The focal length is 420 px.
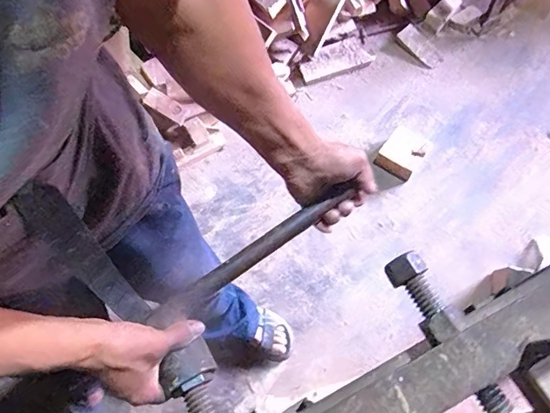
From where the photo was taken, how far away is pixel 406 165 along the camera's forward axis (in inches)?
52.26

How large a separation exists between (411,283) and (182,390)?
0.295 meters

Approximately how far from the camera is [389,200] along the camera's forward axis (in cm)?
132.3

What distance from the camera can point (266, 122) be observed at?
1.401 feet

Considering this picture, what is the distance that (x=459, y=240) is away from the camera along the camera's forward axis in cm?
127.3

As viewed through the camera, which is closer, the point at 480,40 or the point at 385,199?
the point at 385,199

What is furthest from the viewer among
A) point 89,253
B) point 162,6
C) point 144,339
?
point 144,339

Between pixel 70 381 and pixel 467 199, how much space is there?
1275 mm

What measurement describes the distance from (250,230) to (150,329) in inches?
34.10

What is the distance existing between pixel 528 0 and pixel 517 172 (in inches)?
31.38

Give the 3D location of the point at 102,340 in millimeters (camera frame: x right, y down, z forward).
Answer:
(-169, 131, 410)

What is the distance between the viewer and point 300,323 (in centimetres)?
120.1

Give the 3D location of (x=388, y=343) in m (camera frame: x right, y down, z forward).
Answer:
(0.313, 0.375, 1.146)

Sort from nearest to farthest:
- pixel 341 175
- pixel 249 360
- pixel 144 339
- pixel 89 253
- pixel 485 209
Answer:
1. pixel 89 253
2. pixel 144 339
3. pixel 341 175
4. pixel 249 360
5. pixel 485 209

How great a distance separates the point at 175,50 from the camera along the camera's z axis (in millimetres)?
353

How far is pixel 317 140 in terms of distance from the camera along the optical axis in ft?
1.561

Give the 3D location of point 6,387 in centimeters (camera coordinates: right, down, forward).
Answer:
(-78.2, 52.6, 122.3)

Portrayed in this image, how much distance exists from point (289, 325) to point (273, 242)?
27.73 inches

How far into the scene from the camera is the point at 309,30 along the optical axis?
5.141ft

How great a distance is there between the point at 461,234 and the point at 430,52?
28.59 inches

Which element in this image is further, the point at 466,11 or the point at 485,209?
the point at 466,11

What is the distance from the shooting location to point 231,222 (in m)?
1.327
